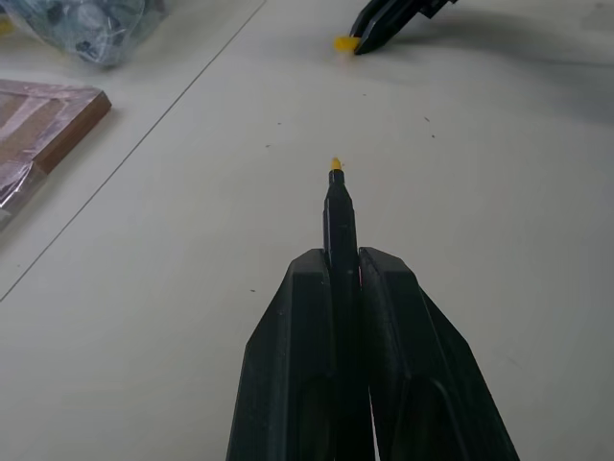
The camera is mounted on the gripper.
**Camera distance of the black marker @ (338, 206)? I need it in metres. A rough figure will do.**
The black marker @ (338, 206) lies at roughly 0.11 metres from the camera.

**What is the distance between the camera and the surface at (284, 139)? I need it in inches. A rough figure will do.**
Seen from the camera, the surface at (284, 139) lies at a depth of 11 inches.

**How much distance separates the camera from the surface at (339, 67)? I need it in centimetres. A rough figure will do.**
The surface at (339, 67) appears at a camera distance of 34 centimetres.

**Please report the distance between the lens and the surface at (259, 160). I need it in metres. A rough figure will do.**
In camera coordinates, the surface at (259, 160) has a depth of 0.28 metres.

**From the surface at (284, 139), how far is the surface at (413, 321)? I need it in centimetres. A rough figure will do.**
The estimated distance from the surface at (413, 321) to the surface at (284, 139) is 24 centimetres.

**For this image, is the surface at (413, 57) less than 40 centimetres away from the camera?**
yes

